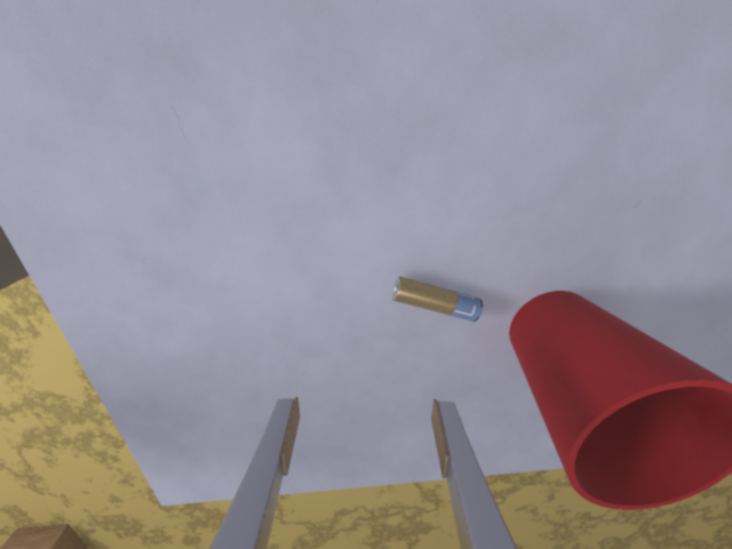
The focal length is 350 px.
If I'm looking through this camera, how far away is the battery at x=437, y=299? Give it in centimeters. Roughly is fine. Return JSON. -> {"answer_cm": 20}
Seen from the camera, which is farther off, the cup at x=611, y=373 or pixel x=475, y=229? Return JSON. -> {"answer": "pixel x=475, y=229"}
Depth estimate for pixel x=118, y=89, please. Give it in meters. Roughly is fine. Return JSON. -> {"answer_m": 0.16}
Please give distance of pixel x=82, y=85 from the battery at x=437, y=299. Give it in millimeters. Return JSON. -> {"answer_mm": 198}
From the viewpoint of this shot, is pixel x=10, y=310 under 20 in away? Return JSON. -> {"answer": false}
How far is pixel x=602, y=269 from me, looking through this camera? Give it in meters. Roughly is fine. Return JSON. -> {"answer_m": 0.20}
